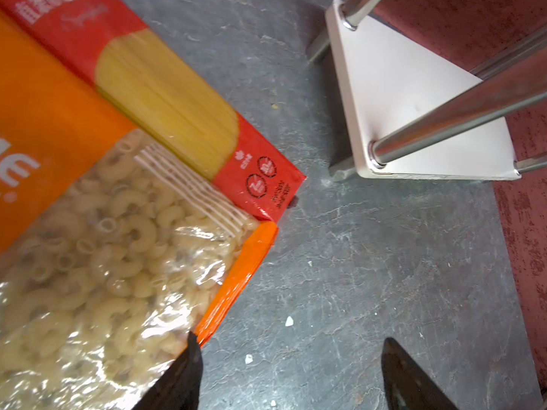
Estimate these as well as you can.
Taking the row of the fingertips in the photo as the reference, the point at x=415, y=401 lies below it.
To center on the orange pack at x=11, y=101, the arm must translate left.
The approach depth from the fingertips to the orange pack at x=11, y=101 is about 8.8 cm.
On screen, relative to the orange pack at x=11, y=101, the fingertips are lower.
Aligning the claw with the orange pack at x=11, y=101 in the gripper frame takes 15.0 cm to the left and 7.5 cm up.
